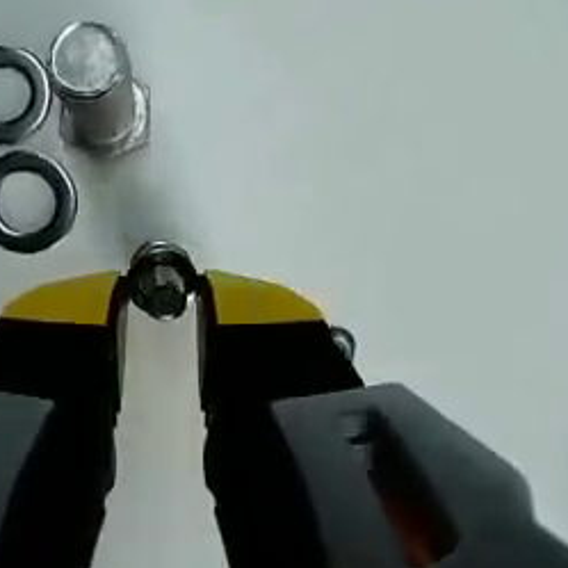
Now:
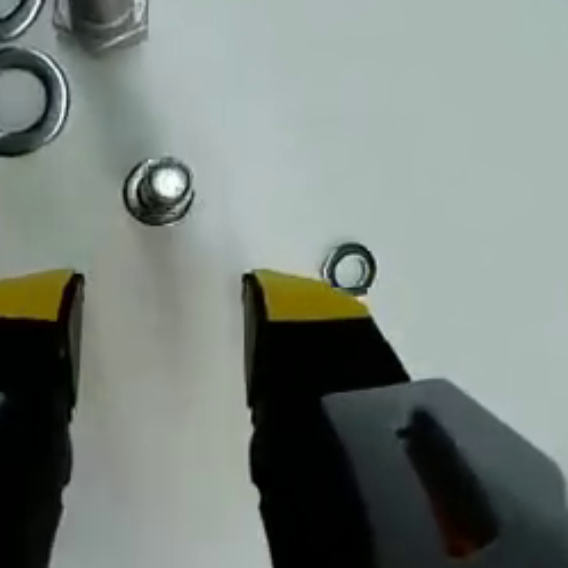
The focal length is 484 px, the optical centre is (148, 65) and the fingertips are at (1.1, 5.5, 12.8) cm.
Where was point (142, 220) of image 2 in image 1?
[145, 310]
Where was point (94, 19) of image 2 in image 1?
[99, 134]
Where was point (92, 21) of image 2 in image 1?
[96, 136]
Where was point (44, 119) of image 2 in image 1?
[54, 222]
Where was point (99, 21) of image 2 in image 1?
[103, 136]
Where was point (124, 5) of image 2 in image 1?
[127, 122]
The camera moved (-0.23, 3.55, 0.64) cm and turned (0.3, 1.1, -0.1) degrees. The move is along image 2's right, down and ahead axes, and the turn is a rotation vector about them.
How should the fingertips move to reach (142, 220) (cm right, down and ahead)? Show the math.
In image 1: (145, 310)
Lens distortion: too large to triangulate
Estimated depth ≈ 13.8 cm
Right of the camera ≈ -0.2 cm
Down from the camera ≈ 4.6 cm
From the fingertips = (right, down, depth) − fingertips = (-0.2, 4.6, 13.8) − (1.1, 5.5, 12.8) = (-1.3, -0.9, 1.0) cm
Would closing now pinch that exact spot? maybe
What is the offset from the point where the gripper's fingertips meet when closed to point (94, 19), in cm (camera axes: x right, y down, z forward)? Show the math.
In image 1: (99, 134)
Lens distortion: small
Without the rotation = (99, 134) rotated by (-0.3, -1.1, 0.1) degrees = (89, 137)
Parallax in y = 137 − 19 = 118 px
Pixels from centre = 137 − 65 = 72 px
Depth = (focal length × move down − pixels from centre × move ahead) ÷ parallax = (484 × 3.55 − 72 × 0.64) ÷ 118 = (1718.2 − 46.08) ÷ 118 = 1672.12 ÷ 118 = 14.2 cm
Right of the camera = (x − centre x) × depth ÷ focal length = (94 − 148) × 14.2 ÷ 484 = -1.6 cm
Down from the camera = (y − centre y) × depth ÷ focal length = (19 − 65) × 14.2 ÷ 484 = -1.3 cm
From the fingertips = (right, down, depth) − fingertips = (-1.6, -1.3, 14.2) − (1.1, 5.5, 12.8) = (-2.7, -6.8, 1.4) cm
Would closing now pinch that exact spot? no
